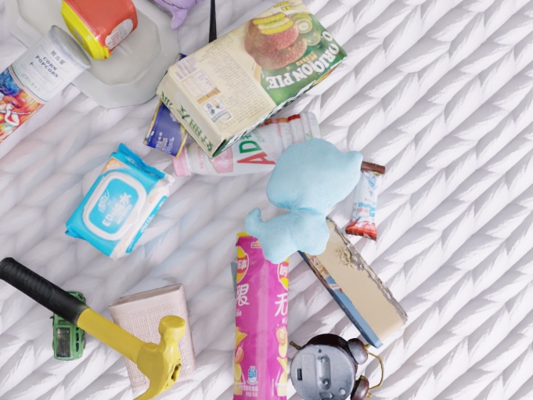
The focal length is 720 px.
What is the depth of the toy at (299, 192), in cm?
88.8
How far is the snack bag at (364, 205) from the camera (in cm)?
96.5
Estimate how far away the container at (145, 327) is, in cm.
91.5
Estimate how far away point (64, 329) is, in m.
0.924
